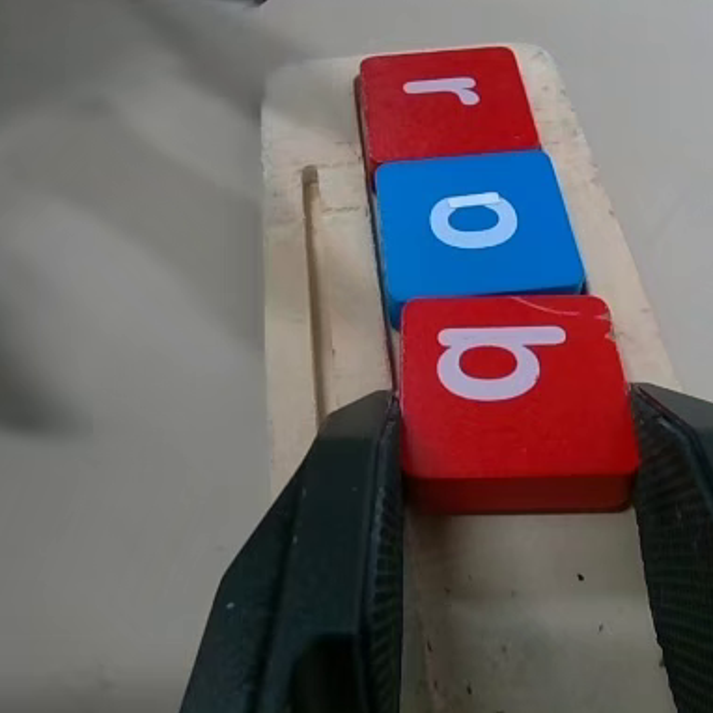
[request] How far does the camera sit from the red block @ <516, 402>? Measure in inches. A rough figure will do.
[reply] Its depth is about 4 inches.
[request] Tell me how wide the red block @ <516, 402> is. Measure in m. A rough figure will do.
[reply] Best guess: 0.03 meters.
